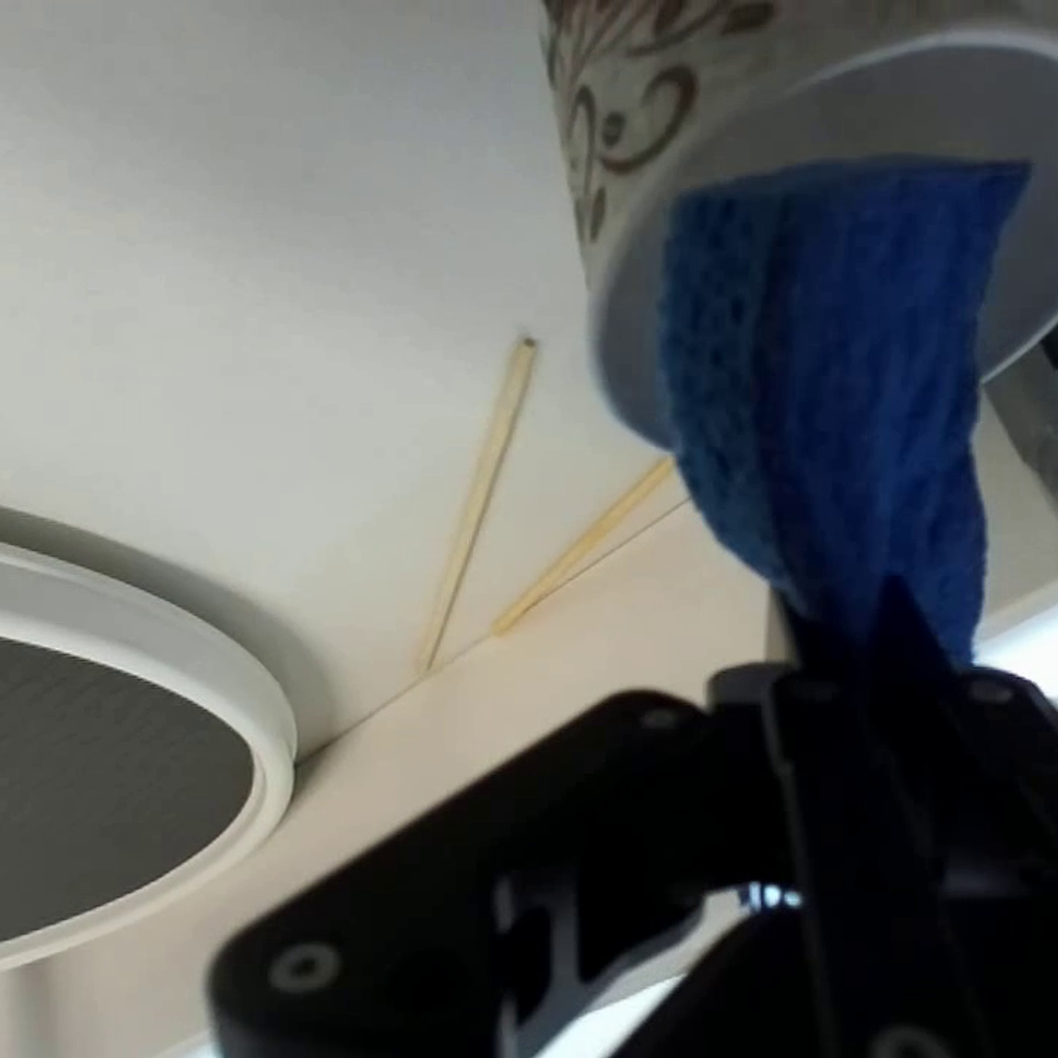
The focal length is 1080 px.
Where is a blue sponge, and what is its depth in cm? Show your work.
Position in the image: (853, 338)
Edge pixels: (662, 378), (978, 413)
Span in the image = sqrt((978 - 662)^2 + (413 - 378)^2) = 318 px
Physical span ≈ 4.4 cm
Distance = focal length * physical span / span in the image = 1080 * 4.4 / 318 = 14.9 cm
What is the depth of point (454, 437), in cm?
35.9
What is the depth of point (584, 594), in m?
0.458
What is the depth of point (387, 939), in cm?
8.7
